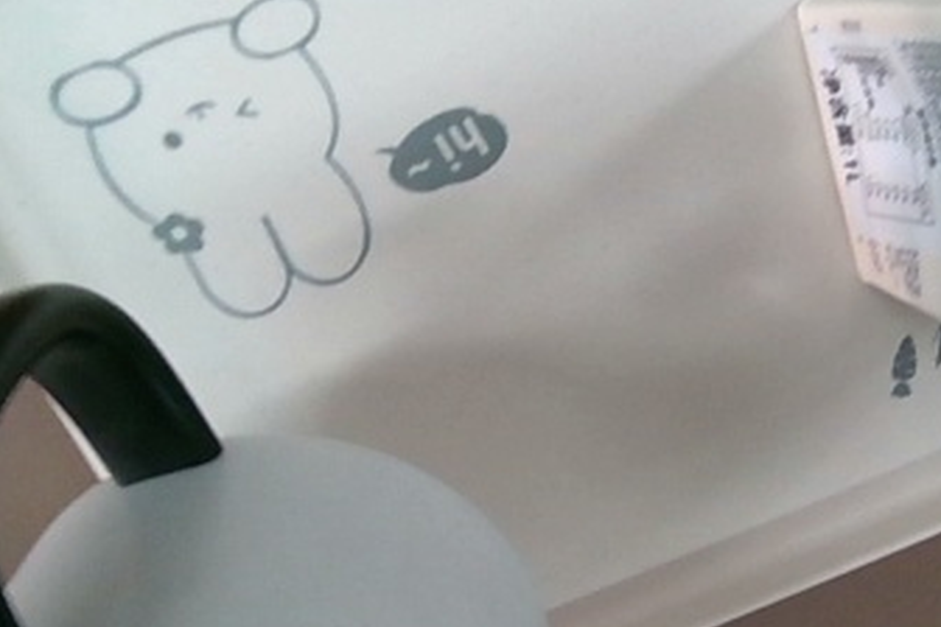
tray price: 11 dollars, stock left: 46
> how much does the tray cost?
11 dollars
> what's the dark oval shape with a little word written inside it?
a speech bubble
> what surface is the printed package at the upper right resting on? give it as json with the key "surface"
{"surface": "pale tray with cartoon drawings"}
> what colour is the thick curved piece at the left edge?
it's black.
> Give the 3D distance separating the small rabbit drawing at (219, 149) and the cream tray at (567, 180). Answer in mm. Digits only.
79
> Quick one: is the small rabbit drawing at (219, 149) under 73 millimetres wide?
Yes.
